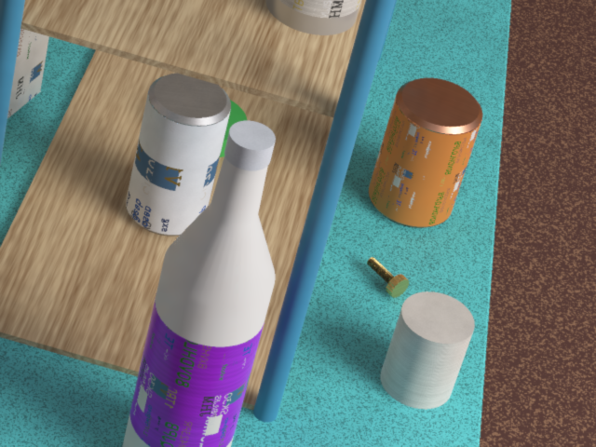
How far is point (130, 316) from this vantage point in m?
1.634

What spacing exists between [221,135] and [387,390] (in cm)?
23.9

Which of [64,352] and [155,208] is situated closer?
[64,352]

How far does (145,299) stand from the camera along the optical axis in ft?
5.420

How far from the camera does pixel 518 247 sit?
290.7 centimetres

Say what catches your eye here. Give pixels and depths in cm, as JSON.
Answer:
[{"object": "bolt", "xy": [394, 282], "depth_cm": 171.2}, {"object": "bottle", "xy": [209, 310], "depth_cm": 139.3}]

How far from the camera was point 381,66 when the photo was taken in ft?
6.461

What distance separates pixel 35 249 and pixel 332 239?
25.3 centimetres

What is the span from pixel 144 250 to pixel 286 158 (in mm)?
188

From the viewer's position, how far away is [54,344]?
1593 millimetres

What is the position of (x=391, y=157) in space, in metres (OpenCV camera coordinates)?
(0.078, -0.055, 1.764)

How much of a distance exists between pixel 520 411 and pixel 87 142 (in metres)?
1.030

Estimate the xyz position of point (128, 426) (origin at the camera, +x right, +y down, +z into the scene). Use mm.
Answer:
(-120, 144, 1506)

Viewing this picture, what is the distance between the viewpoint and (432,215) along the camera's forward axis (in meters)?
1.787

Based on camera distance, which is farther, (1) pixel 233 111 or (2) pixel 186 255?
(1) pixel 233 111

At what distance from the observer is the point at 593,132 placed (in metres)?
3.152

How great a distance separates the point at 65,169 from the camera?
1753 mm

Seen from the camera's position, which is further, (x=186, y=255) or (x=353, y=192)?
(x=353, y=192)
